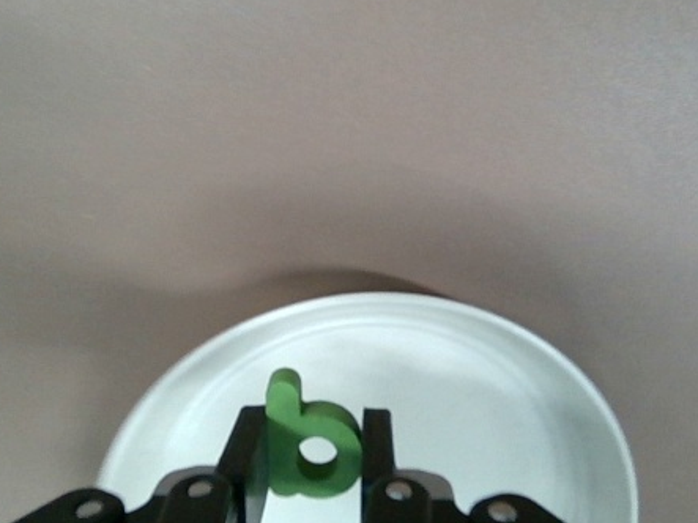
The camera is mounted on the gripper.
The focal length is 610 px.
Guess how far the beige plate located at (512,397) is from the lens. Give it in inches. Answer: approx. 9.1 inches
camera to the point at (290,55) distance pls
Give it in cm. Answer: approx. 19.9 centimeters
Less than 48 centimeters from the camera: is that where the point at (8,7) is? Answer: yes
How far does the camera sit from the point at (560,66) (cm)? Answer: approx. 20.4 centimeters
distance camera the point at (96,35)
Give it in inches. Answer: approx. 7.7 inches
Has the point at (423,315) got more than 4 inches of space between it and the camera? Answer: yes
